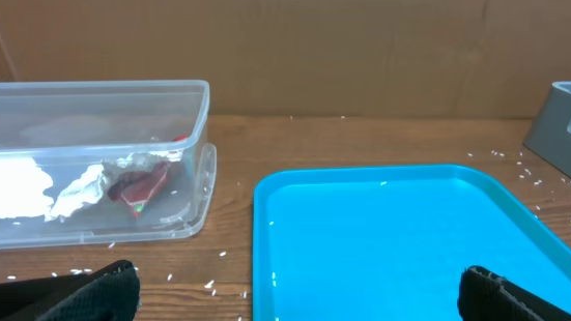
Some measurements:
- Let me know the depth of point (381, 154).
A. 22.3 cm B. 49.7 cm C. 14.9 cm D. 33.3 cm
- B.
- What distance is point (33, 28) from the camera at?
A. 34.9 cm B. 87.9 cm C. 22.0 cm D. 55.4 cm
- D.
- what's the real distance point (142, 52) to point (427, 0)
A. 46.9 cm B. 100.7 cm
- A.
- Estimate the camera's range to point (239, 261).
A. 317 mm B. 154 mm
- A.
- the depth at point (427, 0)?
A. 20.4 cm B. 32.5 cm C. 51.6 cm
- C.
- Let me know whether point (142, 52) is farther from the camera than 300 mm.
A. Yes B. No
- A.
